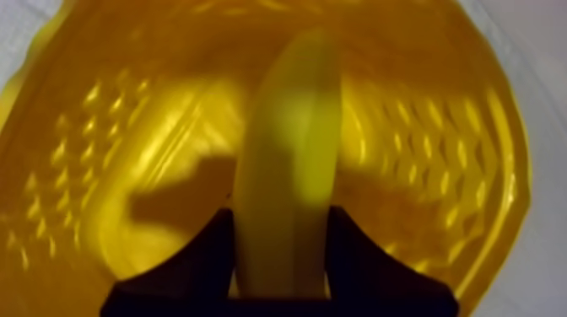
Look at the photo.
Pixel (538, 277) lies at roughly 245 mm from the camera.
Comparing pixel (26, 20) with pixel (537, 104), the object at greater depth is pixel (537, 104).
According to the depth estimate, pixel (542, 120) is 221 mm from the camera.
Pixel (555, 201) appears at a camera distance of 238 mm.
